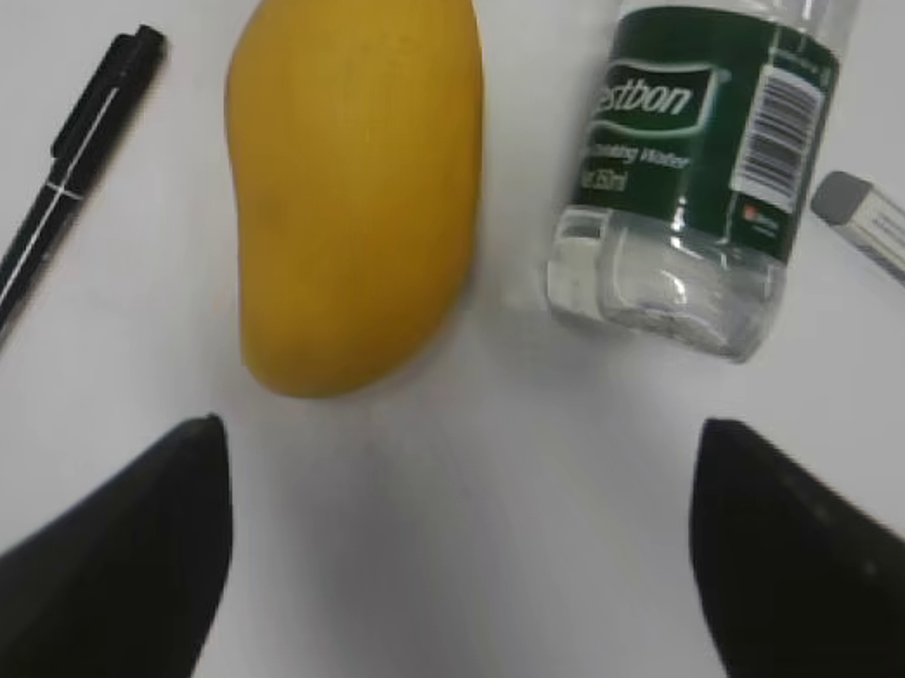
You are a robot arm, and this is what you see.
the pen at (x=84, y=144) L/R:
left
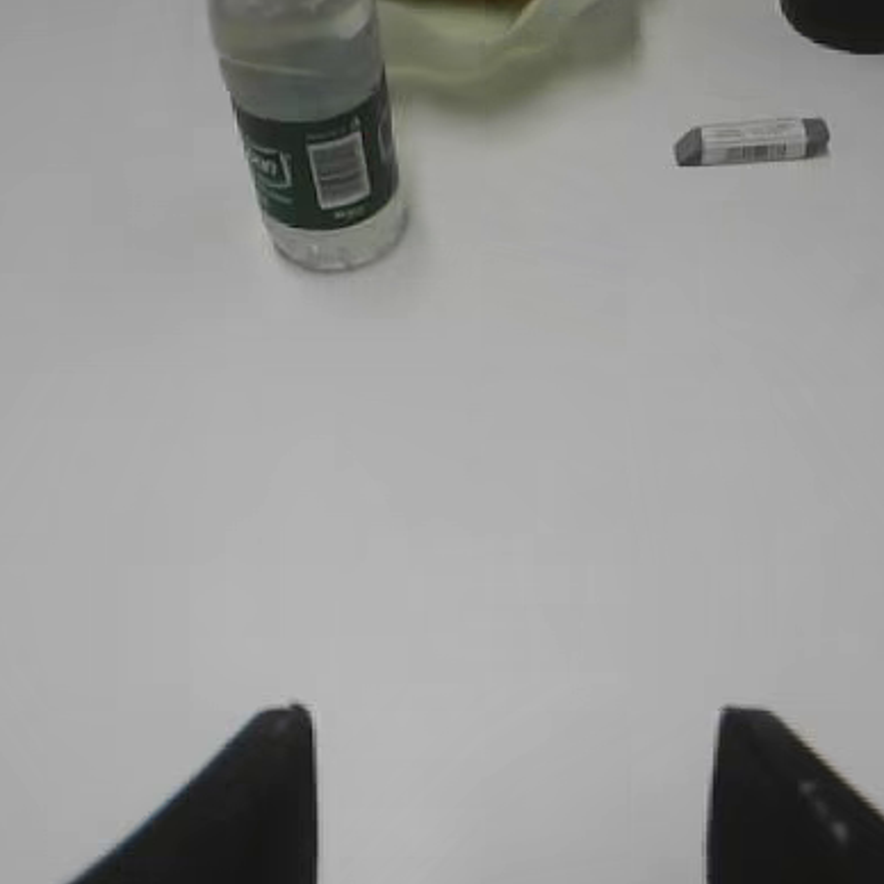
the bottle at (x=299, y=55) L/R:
left
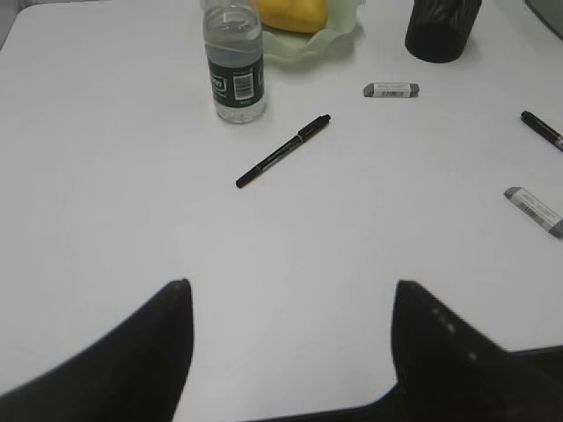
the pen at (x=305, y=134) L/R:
right
